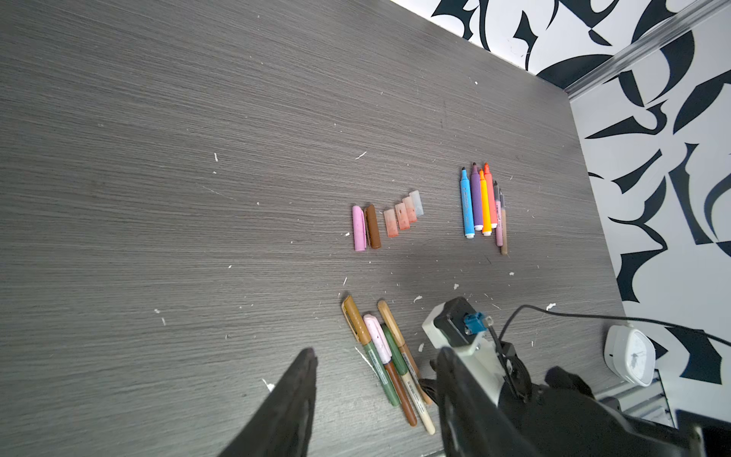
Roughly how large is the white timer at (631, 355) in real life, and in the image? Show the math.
Physical size ≈ 10.1 cm
Opposite edges: (604, 348), (655, 361)
Size in pixels = √((655 − 604)² + (361 − 348)²) = 53 px
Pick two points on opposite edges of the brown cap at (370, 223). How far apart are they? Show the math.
Physical size ≈ 5.6 cm
Opposite edges: (368, 206), (375, 248)
Size in pixels = √((375 − 368)² + (248 − 206)²) = 43 px
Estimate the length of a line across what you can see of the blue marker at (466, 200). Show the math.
Physical size ≈ 12.3 cm
Opposite edges: (463, 167), (470, 238)
Size in pixels = √((470 − 463)² + (238 − 167)²) = 71 px
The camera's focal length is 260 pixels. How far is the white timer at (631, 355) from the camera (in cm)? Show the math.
Depth = focal length × physical size ÷ size in pixels = 260 × 10.1 ÷ 53 = 49.5 cm
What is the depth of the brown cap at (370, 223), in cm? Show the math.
Depth = focal length × physical size ÷ size in pixels = 260 × 5.6 ÷ 43 = 33.9 cm
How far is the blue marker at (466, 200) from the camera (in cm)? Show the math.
Depth = focal length × physical size ÷ size in pixels = 260 × 12.3 ÷ 71 = 45.0 cm
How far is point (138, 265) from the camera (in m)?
0.246
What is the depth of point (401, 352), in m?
0.331
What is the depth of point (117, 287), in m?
0.236
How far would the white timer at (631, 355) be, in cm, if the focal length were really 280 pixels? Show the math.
Depth = focal length × physical size ÷ size in pixels = 280 × 10.1 ÷ 53 = 53.4 cm
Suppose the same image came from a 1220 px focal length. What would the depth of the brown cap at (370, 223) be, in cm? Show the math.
Depth = focal length × physical size ÷ size in pixels = 1220 × 5.6 ÷ 43 = 158.9 cm
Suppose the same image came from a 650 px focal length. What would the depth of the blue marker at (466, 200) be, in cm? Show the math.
Depth = focal length × physical size ÷ size in pixels = 650 × 12.3 ÷ 71 = 112.6 cm
